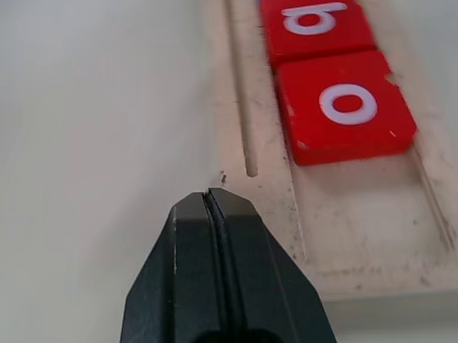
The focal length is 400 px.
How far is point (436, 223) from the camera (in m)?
0.100
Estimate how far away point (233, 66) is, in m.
0.132
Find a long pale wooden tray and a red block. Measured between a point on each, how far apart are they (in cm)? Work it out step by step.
Long pale wooden tray: at (381, 226), depth ≈ 10.3 cm
Red block: at (345, 111), depth ≈ 10.9 cm
Offset across the image ≈ 3.2 cm
Depth offset = 10.9 - 10.3 = 0.6 cm
Distance = sqrt(offset across the image^2 + depth offset^2) = sqrt(3.2^2 + 0.6^2) = 3.3 cm
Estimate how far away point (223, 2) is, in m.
0.146
